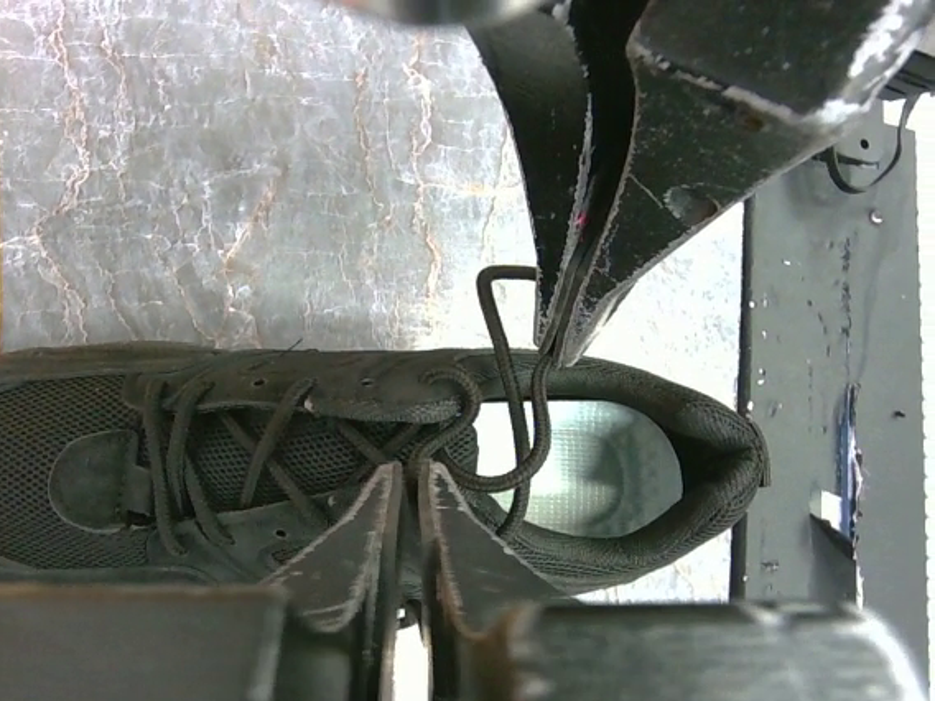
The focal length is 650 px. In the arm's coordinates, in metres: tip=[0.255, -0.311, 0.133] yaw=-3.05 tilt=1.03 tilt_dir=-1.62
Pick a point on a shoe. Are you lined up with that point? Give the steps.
Shoe: pixel (129, 461)
Going straight down, the gripper lands at: (348, 482)
Offset right in the picture ≈ -0.071 m
Offset up in the picture ≈ 0.005 m
Picture right, in the arm's axes = (cos(yaw), sin(yaw)) = (cos(-3.05), sin(-3.05)) = (-0.996, -0.091)
Picture up, in the arm's axes = (-sin(yaw), cos(yaw)) = (0.091, -0.996)
Move = offset right × picture right + offset up × picture up = -0.071 × (-0.996, -0.091) + 0.005 × (0.091, -0.996) = (0.071, 0.001) m
New position = tip + move = (0.255, -0.311) + (0.071, 0.001) = (0.326, -0.310) m
Length of the move = √(0.071² + 0.001²) = 0.071 m
Lined up (within 0.02 m)? 0.071 ≥ 0.02, so no
